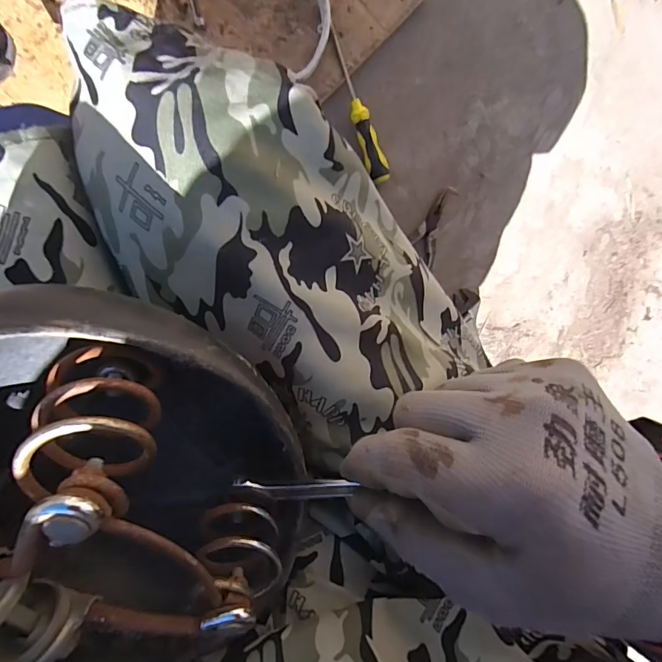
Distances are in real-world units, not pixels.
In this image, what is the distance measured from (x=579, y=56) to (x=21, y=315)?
0.833 m

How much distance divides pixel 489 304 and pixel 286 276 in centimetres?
56.2

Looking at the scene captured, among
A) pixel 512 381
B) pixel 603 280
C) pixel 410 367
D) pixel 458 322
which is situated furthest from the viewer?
pixel 603 280

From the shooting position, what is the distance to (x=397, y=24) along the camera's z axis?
24.23 inches

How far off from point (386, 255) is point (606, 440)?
141 millimetres

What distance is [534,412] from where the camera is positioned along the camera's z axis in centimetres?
14.5

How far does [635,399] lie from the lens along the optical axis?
2.442 feet

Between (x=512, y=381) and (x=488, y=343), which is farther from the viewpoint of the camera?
(x=488, y=343)

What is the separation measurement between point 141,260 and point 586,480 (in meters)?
0.204

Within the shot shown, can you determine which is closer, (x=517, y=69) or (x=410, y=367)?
(x=410, y=367)

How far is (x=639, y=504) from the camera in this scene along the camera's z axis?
14.1 centimetres

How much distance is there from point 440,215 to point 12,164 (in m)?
0.575

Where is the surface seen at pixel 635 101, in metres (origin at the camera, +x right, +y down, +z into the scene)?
(0.486, -0.366, 0.683)

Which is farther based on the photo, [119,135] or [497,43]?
[497,43]

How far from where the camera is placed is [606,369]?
2.355 feet

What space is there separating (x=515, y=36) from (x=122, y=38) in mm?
665

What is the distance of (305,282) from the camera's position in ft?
0.688

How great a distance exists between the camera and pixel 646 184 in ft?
2.298

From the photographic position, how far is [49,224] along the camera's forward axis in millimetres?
200

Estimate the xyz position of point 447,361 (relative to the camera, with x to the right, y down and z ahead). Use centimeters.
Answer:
(7.3, 1.9, 26.8)

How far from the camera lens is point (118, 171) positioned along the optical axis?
190mm

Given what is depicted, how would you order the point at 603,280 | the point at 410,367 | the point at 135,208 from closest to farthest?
the point at 135,208 < the point at 410,367 < the point at 603,280

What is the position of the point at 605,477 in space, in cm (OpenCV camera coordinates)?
(8.8, 4.7, 13.7)
